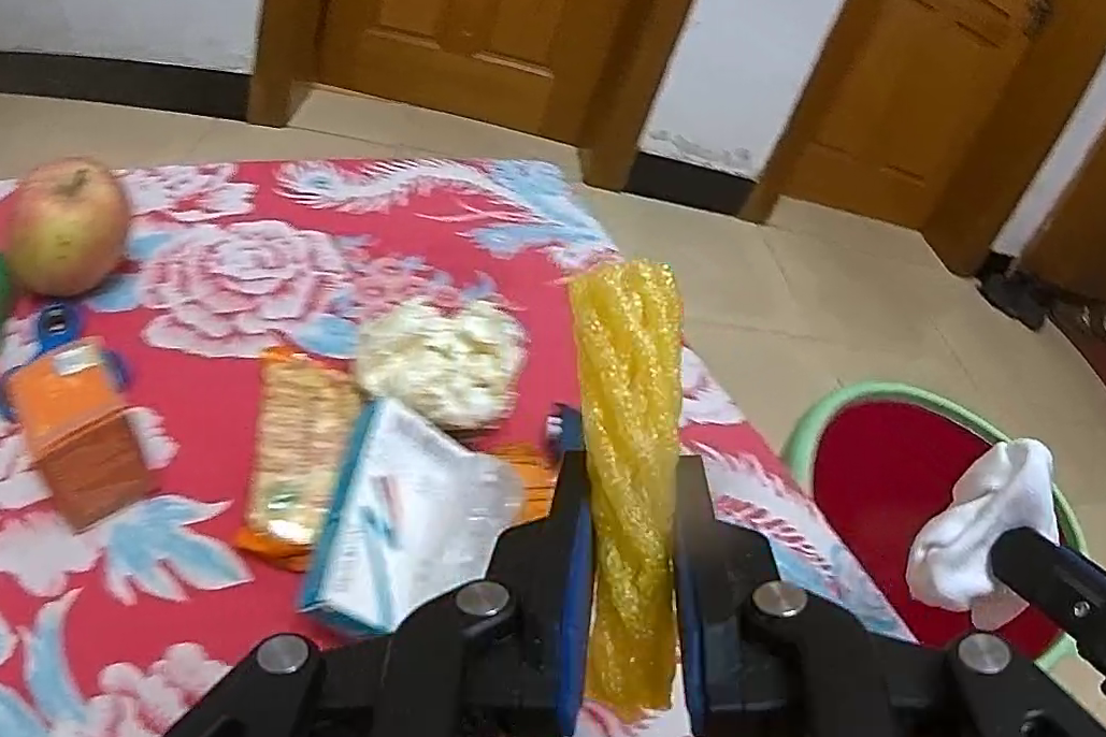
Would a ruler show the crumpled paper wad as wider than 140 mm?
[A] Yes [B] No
[B]
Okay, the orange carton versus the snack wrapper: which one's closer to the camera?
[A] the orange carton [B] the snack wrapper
[A]
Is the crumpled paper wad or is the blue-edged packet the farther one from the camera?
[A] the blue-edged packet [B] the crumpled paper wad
[B]
